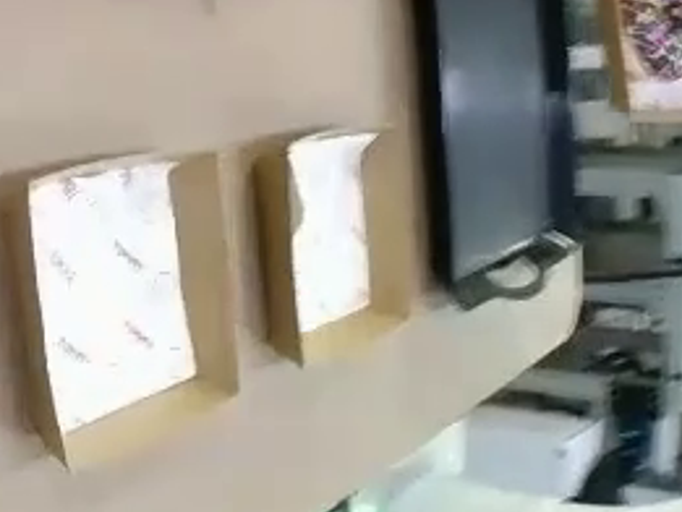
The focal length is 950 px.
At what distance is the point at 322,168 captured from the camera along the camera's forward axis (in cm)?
63.4

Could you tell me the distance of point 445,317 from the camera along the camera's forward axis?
2.588 feet

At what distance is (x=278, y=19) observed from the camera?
59.3 centimetres

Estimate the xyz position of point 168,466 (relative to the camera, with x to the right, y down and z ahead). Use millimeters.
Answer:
(-98, 120, 525)

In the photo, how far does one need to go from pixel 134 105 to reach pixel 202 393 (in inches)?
6.50

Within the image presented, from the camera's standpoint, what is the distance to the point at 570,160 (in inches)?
37.86

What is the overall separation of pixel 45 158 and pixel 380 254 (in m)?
0.302

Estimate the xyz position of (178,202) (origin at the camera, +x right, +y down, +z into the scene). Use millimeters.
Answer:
(-89, -31, 519)

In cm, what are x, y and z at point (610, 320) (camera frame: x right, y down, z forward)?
(72.3, 15.6, 246.8)

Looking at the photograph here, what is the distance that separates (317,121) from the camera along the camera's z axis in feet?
2.072

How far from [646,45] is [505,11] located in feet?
0.834

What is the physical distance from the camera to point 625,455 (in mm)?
2512

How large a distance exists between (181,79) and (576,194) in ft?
1.828

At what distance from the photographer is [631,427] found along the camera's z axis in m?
2.467

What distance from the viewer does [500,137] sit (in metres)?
0.853

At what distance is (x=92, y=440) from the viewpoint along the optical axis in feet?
1.516
